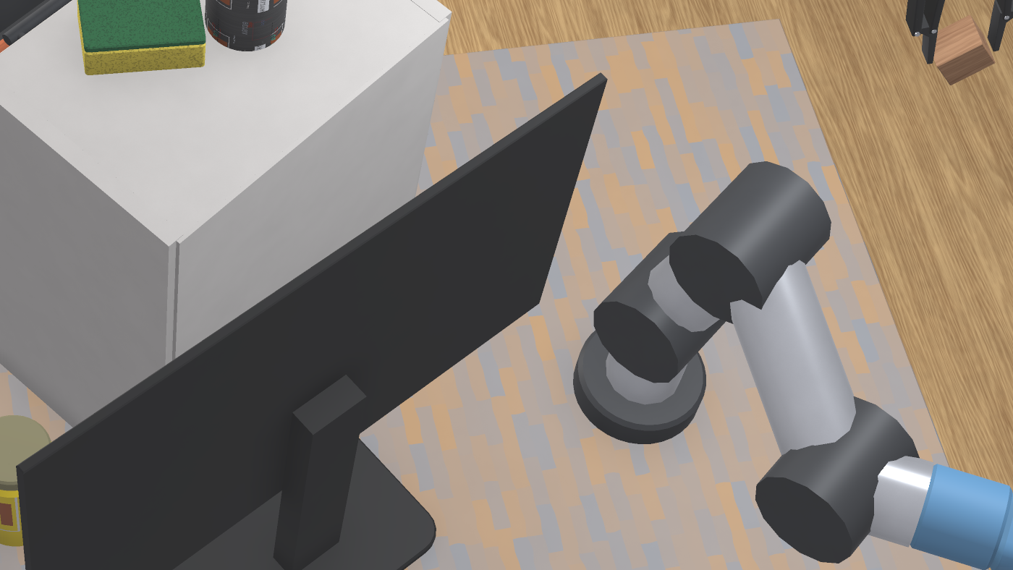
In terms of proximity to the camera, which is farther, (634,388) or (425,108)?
(634,388)

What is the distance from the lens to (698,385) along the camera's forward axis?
207.7 centimetres

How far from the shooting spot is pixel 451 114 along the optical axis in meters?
2.243

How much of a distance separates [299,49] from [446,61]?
1.864 feet

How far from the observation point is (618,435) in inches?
81.25

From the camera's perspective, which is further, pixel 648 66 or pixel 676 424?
pixel 648 66

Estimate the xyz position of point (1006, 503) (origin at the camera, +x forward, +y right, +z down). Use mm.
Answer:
(1762, 398, 174)

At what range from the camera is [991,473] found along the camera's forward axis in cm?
314.0

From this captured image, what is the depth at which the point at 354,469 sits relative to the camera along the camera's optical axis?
2.007 metres

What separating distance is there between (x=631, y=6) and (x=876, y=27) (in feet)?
1.312

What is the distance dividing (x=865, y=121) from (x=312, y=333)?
1.956m

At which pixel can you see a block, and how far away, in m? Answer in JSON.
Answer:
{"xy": [961, 50], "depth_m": 1.954}

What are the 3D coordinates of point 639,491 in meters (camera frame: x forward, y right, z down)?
(2.049, 0.124, 0.191)

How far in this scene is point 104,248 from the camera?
1.691 meters

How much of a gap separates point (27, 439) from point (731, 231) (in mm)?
611

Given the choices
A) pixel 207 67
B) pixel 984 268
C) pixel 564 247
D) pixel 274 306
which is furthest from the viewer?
pixel 984 268

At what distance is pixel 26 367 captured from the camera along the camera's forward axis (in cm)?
198.0

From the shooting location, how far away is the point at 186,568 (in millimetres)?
1933
